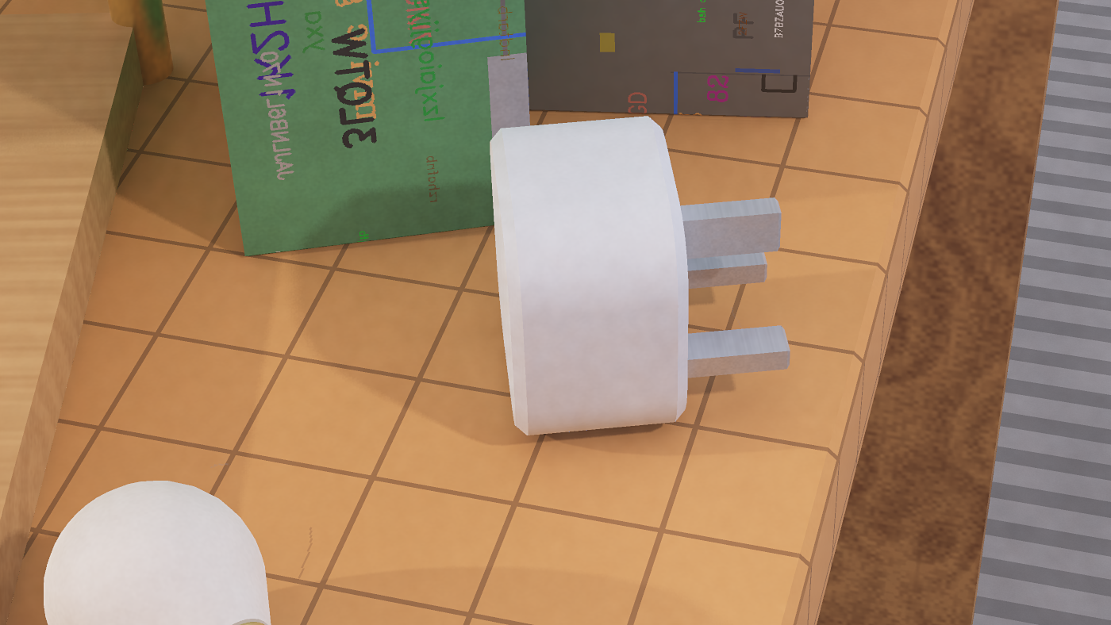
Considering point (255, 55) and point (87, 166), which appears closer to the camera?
point (255, 55)

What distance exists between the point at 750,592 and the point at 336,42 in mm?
117

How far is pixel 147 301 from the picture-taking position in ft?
1.329

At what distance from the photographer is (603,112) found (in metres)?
0.443

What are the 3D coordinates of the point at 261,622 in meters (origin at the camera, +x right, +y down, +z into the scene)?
(-0.042, 0.044, 0.322)

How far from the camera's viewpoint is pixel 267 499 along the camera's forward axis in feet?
1.206

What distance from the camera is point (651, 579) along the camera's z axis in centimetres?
35.2

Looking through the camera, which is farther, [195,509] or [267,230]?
[267,230]

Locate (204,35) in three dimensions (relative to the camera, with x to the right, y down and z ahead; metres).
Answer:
(-0.072, -0.057, 0.468)

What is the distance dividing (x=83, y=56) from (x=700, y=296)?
131mm

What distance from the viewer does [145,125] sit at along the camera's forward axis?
445 mm

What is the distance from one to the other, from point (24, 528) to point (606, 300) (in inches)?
3.91

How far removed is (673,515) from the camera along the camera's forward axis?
362 mm

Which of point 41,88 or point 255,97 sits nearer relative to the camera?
point 255,97

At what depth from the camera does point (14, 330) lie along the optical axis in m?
0.379

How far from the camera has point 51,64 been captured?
0.437 meters

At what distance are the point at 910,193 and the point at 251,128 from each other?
125 mm

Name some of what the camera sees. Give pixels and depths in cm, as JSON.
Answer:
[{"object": "plug", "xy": [616, 276], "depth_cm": 34.8}]
